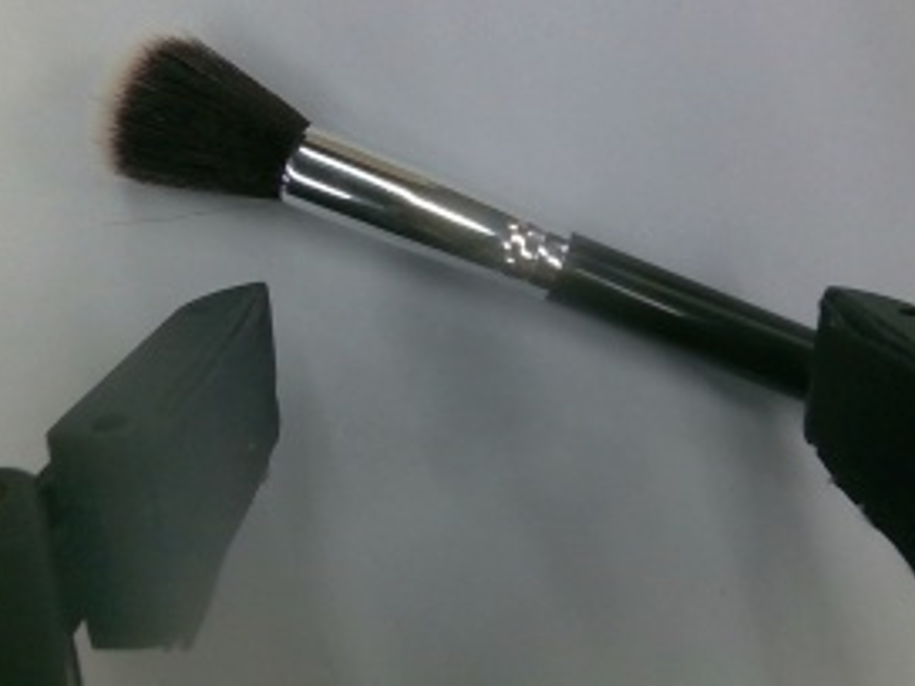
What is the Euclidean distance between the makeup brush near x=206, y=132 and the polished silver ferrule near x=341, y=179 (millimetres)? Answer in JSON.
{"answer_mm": 21}
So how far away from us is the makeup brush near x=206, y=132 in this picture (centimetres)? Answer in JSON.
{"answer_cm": 11.1}
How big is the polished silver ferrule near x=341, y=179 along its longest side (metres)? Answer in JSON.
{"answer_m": 0.045}
